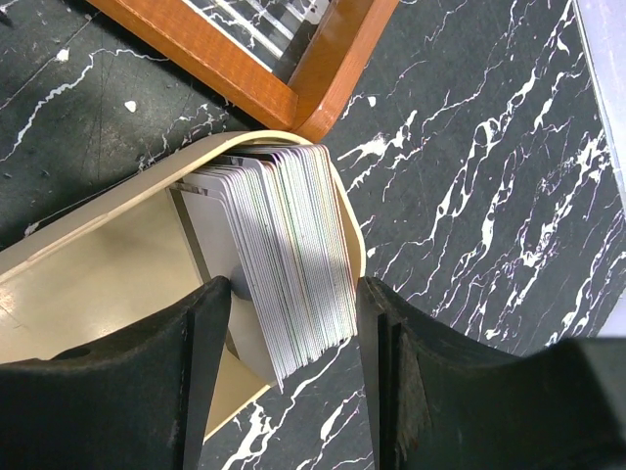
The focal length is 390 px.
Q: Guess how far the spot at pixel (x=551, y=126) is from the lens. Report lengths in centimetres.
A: 32.2
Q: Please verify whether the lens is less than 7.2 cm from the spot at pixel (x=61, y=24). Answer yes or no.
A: No
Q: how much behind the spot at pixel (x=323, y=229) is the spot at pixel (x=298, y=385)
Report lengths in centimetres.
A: 9.2
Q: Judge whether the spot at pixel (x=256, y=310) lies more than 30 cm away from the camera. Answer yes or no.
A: No
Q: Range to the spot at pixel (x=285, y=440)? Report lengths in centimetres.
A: 24.4
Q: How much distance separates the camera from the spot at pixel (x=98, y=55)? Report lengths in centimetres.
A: 14.3
